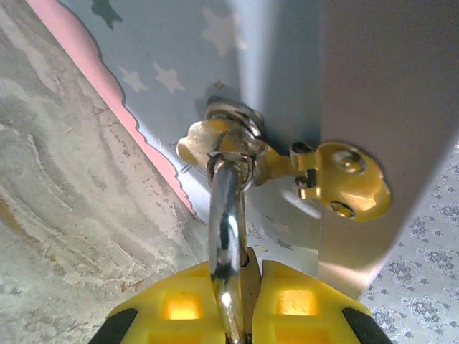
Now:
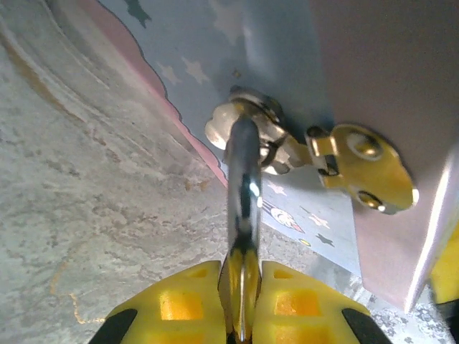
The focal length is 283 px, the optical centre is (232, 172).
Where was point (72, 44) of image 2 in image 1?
[48, 177]
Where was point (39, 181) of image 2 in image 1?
out of view
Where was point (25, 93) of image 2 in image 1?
out of view
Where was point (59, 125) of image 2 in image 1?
[14, 248]
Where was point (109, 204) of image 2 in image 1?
[43, 318]
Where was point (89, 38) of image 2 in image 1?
[65, 171]
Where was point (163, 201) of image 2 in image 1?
[98, 305]
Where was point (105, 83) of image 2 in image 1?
[69, 206]
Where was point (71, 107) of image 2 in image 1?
[32, 230]
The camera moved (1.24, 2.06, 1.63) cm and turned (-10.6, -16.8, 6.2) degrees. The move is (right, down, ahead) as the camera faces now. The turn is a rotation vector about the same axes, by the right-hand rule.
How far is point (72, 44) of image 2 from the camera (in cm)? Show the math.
In image 1: (48, 177)
Lens distortion: small
Corrected for the turn = (48, 177) rotated by (10.6, 16.8, -6.2) degrees = (147, 140)
Parallax in y = 140 - 44 = 96 px
Pixels from centre = 140 - 172 = -32 px
Depth = (focal length × move down - pixels from centre × move ahead) / parallax = (283 × 2.06 - (-32) × 1.63) / 96 = (582.98 - (-52.16)) / 96 = 635.14 / 96 = 6.6 cm
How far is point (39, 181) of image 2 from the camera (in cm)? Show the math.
In image 1: out of view, so can't triangulate
Depth by eye ≈ 6.9 cm
